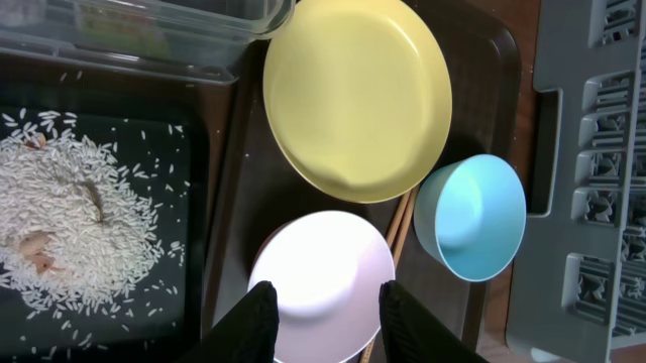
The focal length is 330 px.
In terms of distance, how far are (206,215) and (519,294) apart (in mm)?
365

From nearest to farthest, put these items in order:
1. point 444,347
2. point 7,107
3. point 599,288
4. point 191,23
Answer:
point 444,347, point 191,23, point 7,107, point 599,288

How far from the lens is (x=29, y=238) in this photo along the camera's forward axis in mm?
195

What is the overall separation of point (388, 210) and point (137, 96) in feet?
0.749

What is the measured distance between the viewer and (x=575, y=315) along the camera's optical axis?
1.099 ft

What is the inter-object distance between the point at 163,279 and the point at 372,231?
16.1 cm

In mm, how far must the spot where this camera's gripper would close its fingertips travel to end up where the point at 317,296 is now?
204

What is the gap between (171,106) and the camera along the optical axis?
0.236 metres

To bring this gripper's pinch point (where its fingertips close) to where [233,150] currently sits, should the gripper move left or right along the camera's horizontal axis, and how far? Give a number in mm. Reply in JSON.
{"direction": "left", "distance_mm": 71}

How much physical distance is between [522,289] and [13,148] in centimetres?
48.5

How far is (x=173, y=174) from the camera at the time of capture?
0.782 ft

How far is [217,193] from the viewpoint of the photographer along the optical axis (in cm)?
25.1

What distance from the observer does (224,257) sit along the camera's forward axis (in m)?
0.255

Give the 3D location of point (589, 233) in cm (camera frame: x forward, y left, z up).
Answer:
(33.2, -27.0, -5.3)

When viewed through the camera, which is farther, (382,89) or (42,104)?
(382,89)

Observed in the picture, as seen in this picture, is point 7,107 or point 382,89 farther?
point 382,89

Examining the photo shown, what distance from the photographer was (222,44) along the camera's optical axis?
228 millimetres

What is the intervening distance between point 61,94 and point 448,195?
1.103 feet

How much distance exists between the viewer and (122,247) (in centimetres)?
22.2

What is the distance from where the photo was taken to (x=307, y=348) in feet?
0.835

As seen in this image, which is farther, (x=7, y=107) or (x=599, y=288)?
(x=599, y=288)

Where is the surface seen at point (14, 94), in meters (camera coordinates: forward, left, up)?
(0.200, 0.191, 0.054)

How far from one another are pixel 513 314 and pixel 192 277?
36.5cm

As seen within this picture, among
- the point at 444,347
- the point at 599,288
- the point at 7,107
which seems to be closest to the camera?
the point at 444,347

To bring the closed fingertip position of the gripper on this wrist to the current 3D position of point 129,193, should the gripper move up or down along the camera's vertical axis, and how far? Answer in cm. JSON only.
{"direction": "up", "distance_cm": 2.6}

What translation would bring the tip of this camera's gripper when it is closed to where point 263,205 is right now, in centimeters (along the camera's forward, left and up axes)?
(17.1, 4.9, 1.5)

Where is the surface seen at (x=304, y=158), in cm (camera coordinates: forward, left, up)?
(27.8, 1.8, 2.0)
